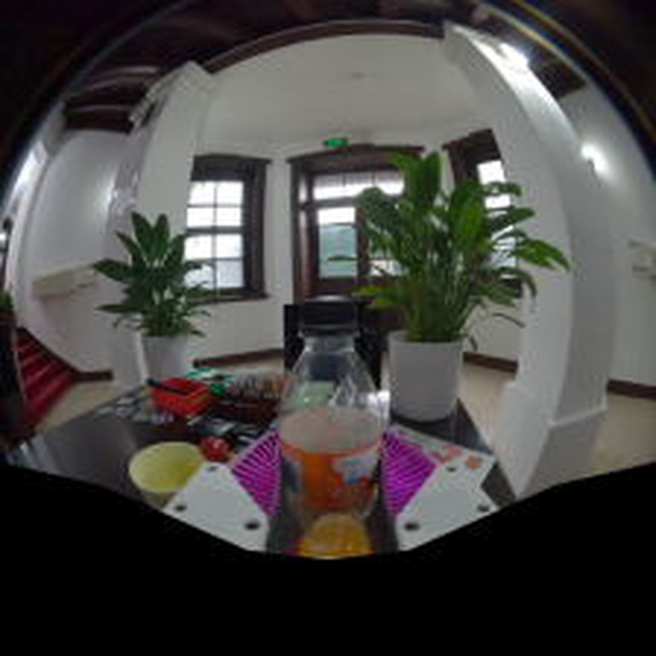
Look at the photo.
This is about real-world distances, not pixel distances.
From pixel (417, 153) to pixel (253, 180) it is 2.39 m.
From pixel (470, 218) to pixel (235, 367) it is 3.33 m.
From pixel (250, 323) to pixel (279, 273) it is 0.79 m.
